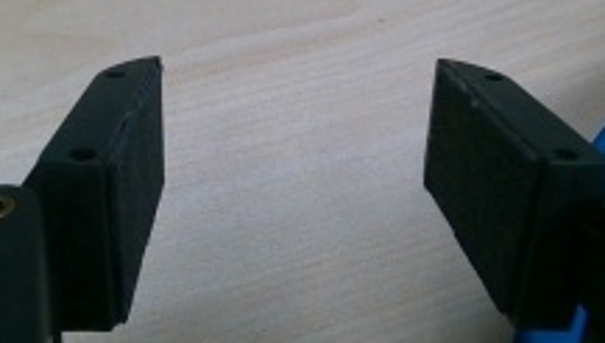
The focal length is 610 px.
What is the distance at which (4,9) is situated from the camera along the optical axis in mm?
166

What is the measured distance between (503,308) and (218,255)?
7.1cm

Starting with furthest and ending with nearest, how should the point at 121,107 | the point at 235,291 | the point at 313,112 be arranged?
the point at 313,112 → the point at 235,291 → the point at 121,107

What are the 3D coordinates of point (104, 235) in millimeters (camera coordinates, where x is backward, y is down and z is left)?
(-78, 8, 26)

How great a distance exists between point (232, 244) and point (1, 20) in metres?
0.094

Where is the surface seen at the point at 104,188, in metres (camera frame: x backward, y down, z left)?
(-0.076, 0.002, 0.025)

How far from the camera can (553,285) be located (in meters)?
0.086

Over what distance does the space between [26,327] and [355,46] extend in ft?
0.451

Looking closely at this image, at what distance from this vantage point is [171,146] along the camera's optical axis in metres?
0.154

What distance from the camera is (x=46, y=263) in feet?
0.213

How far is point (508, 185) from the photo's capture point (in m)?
0.087

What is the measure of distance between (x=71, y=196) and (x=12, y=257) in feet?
0.046

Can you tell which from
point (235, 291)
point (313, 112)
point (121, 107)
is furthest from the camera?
point (313, 112)

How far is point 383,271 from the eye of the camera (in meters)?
0.146

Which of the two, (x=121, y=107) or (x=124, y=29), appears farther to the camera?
(x=124, y=29)

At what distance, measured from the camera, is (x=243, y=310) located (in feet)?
0.451

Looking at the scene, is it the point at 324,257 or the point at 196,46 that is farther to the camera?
the point at 196,46

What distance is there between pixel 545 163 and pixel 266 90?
0.097 metres

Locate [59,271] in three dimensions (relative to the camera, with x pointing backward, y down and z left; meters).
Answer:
(-0.079, 0.013, 0.032)

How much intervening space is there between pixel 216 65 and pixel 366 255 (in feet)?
0.215

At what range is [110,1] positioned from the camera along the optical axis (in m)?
0.172

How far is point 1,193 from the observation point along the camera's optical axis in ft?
0.240
